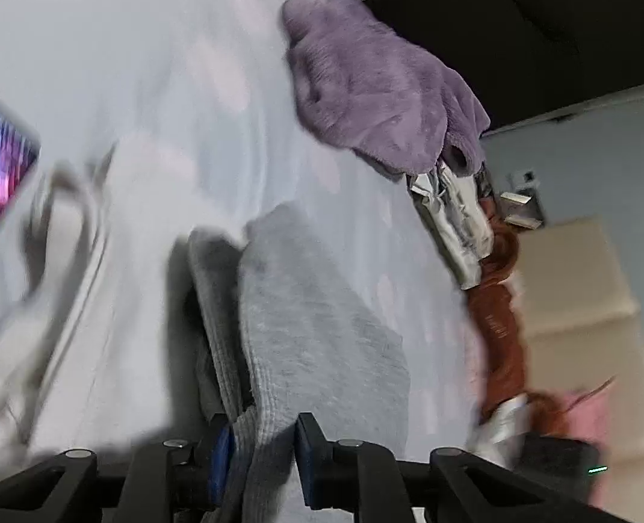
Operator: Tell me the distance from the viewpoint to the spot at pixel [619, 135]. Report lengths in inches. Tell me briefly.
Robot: From the lens, the spot at pixel [619, 135] is about 67.7 in away.
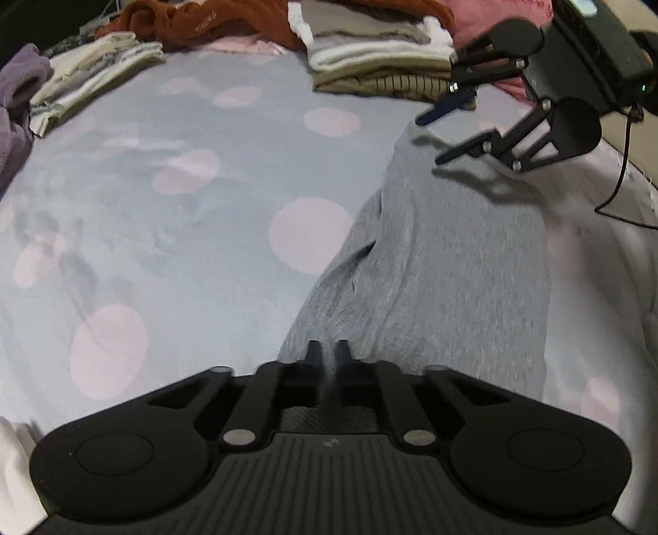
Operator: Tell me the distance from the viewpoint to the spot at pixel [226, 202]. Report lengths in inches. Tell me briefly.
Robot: From the lens, the spot at pixel [226, 202] is about 9.6 in away.
